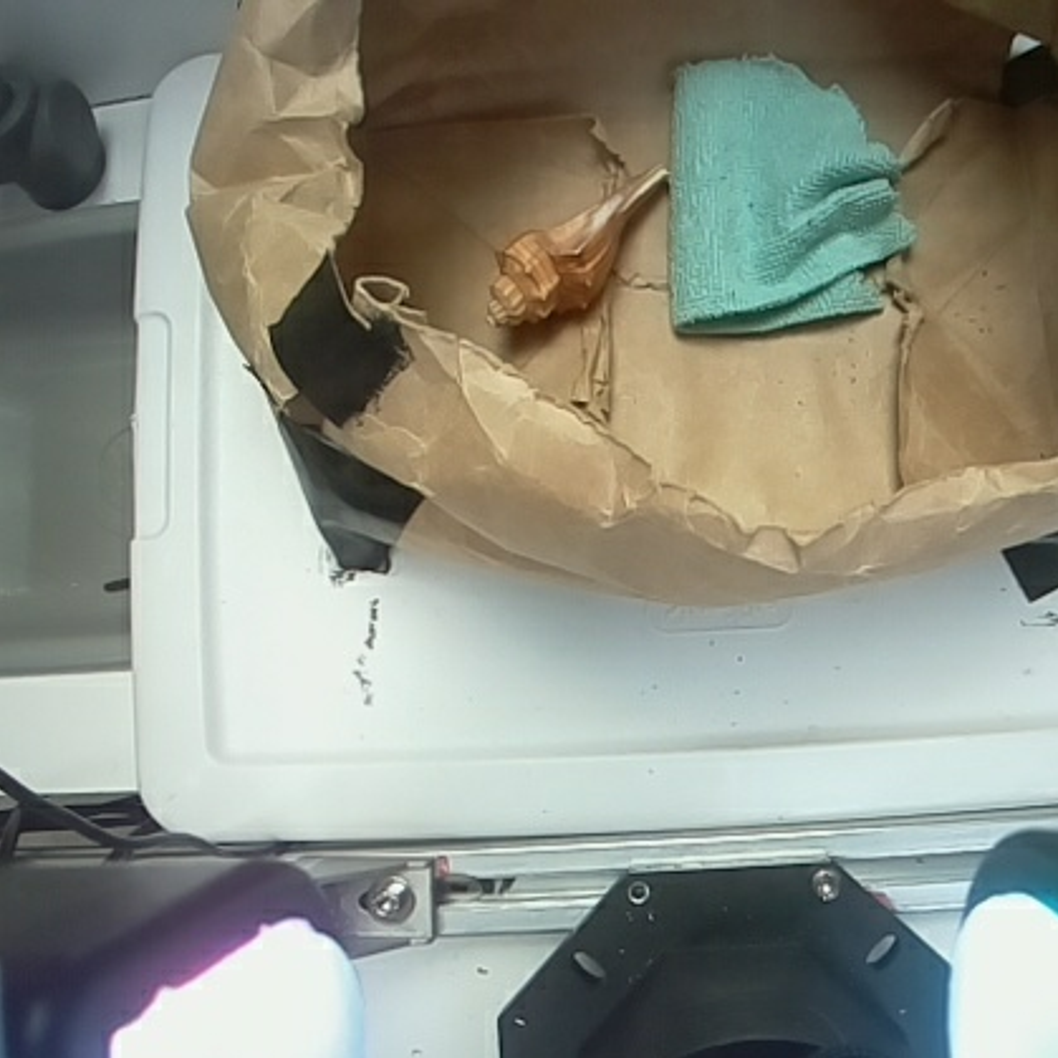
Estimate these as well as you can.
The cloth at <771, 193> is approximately 7.7 cm in width.
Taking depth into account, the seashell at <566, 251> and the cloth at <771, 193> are 7.5 cm apart.
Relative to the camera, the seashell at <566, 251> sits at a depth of 27.1 cm.
